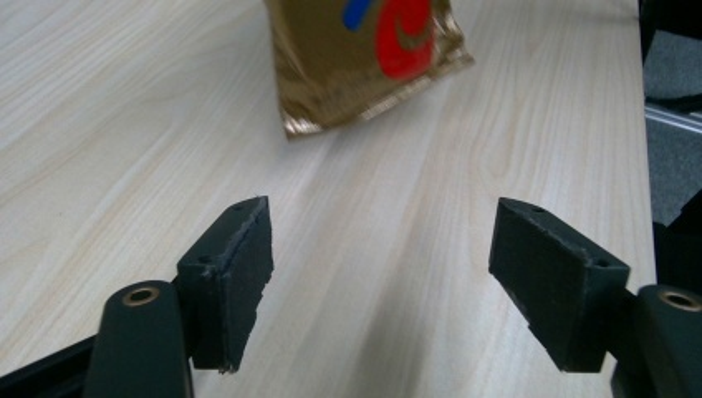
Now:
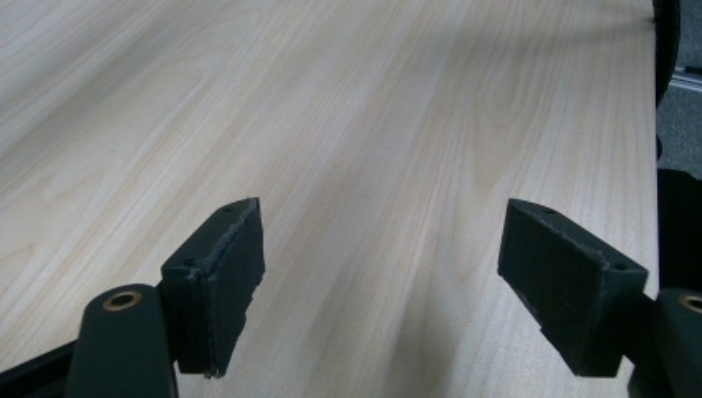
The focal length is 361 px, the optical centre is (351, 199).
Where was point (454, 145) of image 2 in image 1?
[448, 217]
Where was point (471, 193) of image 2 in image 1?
[466, 276]
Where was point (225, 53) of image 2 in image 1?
[198, 96]
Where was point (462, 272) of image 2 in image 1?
[458, 374]
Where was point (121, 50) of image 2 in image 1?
[77, 86]
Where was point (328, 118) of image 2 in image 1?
[312, 180]
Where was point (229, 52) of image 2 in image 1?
[202, 94]
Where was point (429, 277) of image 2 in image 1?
[423, 380]
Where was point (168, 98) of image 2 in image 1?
[129, 148]
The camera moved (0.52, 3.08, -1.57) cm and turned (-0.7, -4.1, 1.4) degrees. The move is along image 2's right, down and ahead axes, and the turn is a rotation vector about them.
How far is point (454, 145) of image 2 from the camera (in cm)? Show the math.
In image 1: (448, 217)
Lens distortion: small
With the camera's turn undone = (448, 217) rotated by (0.7, 4.1, -1.4) degrees = (477, 210)
Disparity in y = 210 - 145 = 65 px
Pixels from centre = 210 - 199 = 11 px
Depth = (focal length * move down - pixels from centre * move ahead) / disparity = (361 * 3.08 - 11 * (-1.57)) / 65 = (1111.88 - (-17.27)) / 65 = 1129.15 / 65 = 17.4 cm
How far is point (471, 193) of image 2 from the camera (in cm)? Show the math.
In image 1: (466, 276)
Lens distortion: small
With the camera's turn undone = (466, 276) rotated by (0.7, 4.1, -1.4) degrees = (497, 270)
Disparity in y = 270 - 193 = 77 px
Pixels from centre = 270 - 199 = 71 px
Depth = (focal length * move down - pixels from centre * move ahead) / disparity = (361 * 3.08 - 71 * (-1.57)) / 77 = (1111.88 - (-111.47)) / 77 = 1223.35 / 77 = 15.9 cm
